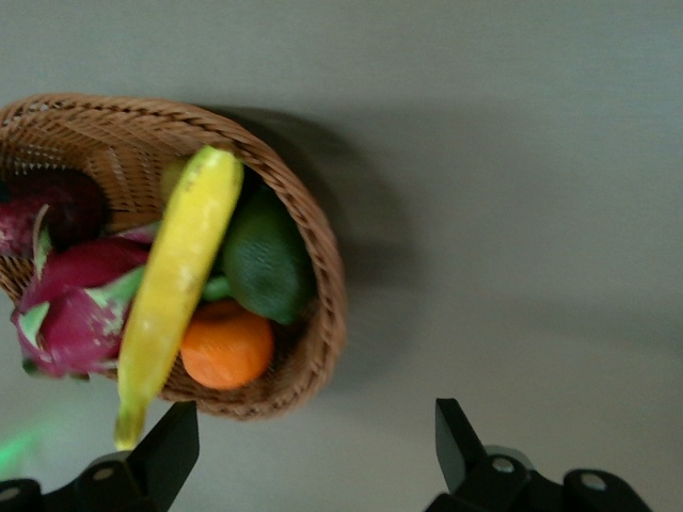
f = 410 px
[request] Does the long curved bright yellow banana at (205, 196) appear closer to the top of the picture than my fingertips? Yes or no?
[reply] Yes
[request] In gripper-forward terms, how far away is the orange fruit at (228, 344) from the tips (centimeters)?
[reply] 13.3 centimeters
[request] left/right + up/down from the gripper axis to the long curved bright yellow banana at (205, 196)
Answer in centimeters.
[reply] Left by 6.7 centimeters / up by 8.6 centimeters
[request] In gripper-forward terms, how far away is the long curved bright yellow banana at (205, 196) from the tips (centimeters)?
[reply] 8.0 centimeters
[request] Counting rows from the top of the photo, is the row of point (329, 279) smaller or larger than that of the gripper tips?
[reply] Smaller
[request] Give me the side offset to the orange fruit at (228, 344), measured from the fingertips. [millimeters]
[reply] Left by 71 millimeters
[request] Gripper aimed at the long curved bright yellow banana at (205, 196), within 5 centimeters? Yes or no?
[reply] No
